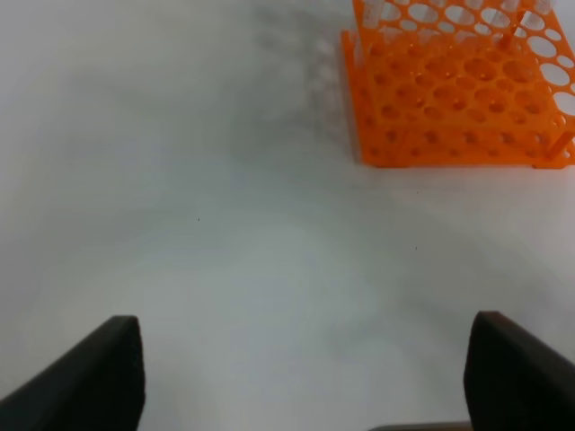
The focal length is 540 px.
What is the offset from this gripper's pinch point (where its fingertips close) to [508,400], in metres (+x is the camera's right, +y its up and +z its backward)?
(0.038, -0.005, 0.019)

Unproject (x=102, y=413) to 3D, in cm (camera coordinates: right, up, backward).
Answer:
(-3.4, -3.6, -10.0)

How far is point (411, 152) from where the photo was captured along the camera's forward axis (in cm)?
47.7

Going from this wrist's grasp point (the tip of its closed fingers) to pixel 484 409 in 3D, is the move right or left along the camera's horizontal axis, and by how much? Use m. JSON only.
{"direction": "right", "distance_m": 0.037}

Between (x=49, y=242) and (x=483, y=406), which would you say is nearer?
(x=483, y=406)

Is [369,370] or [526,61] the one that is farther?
[526,61]

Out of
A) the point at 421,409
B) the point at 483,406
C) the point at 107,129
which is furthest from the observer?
the point at 107,129

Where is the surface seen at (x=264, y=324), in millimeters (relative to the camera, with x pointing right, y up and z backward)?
(-20, -77, -389)

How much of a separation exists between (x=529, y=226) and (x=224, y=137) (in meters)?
0.28

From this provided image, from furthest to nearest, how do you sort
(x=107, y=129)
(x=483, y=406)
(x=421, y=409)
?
(x=107, y=129), (x=421, y=409), (x=483, y=406)

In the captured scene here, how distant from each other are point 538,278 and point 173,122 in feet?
1.09

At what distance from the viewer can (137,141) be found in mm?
461

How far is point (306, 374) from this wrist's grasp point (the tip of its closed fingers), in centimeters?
26.2

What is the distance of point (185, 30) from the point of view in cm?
54.6

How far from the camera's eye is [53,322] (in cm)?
36.8

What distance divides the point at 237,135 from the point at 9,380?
0.842ft

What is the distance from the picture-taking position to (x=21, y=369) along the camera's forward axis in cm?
34.9

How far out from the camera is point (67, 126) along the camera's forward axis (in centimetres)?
45.9

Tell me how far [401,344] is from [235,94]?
0.27 meters

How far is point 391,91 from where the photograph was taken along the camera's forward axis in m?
0.46

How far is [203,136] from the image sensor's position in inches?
18.71

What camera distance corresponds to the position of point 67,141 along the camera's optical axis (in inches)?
17.74

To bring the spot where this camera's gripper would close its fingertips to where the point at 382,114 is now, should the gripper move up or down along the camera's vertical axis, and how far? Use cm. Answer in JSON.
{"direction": "up", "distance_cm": 11.4}

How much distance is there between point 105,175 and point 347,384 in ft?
0.81

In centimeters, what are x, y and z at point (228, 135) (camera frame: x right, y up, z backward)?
(-5.6, 7.2, -48.0)

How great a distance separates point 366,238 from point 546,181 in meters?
0.19

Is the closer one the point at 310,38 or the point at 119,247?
the point at 119,247
